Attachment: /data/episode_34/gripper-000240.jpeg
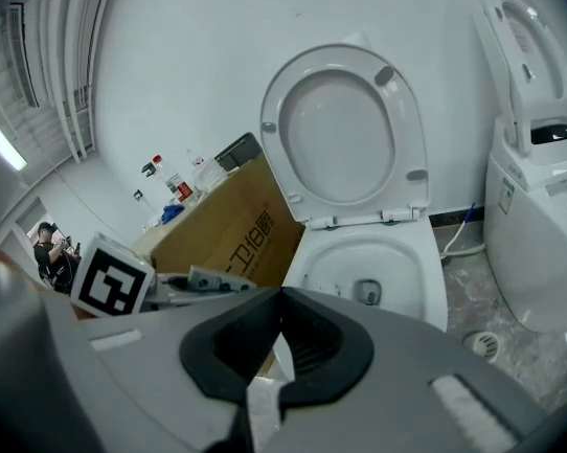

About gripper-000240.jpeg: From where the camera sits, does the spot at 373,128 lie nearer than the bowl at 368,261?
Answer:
yes
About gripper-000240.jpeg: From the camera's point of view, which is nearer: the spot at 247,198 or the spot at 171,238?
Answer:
spot at 171,238
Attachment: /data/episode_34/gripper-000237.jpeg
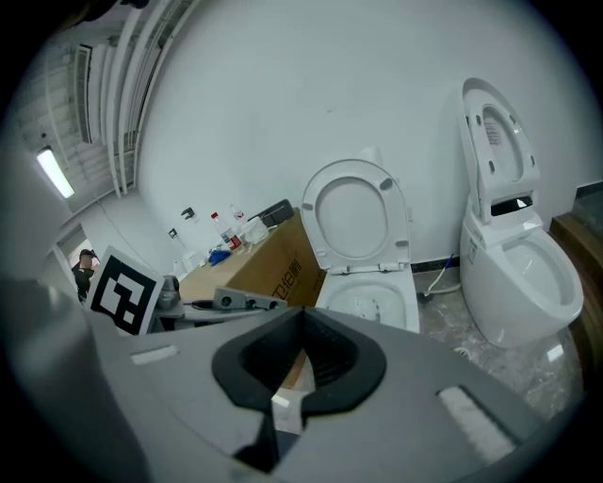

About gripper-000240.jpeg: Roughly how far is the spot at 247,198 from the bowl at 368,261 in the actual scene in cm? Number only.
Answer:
45.2
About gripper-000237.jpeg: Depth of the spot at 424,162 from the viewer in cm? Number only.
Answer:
47.8
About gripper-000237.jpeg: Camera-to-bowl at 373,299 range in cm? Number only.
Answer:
53.4
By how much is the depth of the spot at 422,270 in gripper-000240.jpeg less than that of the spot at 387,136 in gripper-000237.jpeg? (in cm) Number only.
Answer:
24.0
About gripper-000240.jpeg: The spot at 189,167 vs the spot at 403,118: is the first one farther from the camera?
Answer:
yes
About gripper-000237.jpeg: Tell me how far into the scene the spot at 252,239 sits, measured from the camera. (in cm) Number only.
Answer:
63.9
